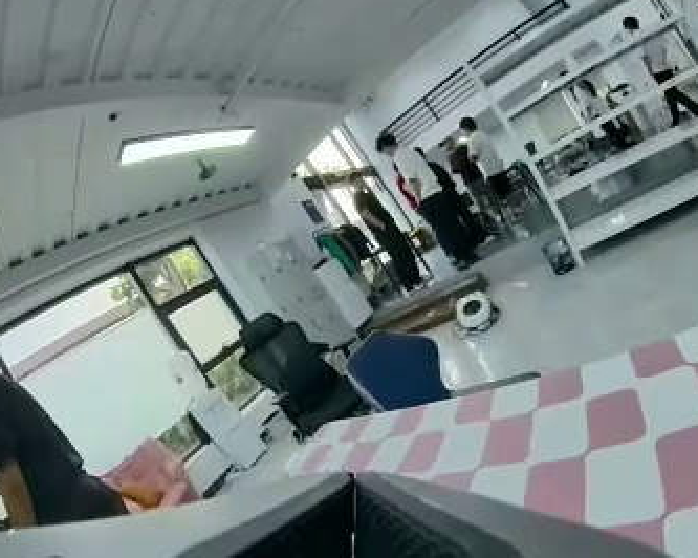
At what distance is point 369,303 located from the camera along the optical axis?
5.175 meters

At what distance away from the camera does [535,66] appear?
618.3 cm

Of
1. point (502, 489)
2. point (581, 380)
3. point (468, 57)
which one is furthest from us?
point (468, 57)

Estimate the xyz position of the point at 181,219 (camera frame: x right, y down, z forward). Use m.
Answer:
(-2.076, -0.778, 3.698)

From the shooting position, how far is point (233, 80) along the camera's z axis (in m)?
2.415

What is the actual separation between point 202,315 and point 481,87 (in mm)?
3821

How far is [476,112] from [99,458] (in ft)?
32.021

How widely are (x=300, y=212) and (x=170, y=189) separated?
2.316 m

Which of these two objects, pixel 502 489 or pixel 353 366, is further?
pixel 353 366

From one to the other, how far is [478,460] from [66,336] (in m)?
3.808

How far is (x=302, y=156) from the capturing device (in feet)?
13.789

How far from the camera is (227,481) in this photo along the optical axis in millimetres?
2686

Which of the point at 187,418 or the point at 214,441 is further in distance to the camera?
the point at 187,418

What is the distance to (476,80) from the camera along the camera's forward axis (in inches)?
94.38

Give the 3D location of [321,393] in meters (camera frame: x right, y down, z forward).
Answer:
(-0.191, 0.782, 2.069)

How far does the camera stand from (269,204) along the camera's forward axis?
16.123ft

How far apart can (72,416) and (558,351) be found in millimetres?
4144

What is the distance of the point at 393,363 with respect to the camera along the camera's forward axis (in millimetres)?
1089

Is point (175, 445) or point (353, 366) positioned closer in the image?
point (353, 366)

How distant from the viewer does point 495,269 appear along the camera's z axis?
148.01 inches

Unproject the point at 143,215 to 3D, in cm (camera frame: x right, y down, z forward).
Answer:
(-239.0, -79.7, 335.2)

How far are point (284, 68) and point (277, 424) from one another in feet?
11.671

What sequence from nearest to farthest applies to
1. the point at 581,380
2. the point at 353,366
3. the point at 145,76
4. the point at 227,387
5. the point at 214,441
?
the point at 581,380, the point at 353,366, the point at 145,76, the point at 214,441, the point at 227,387
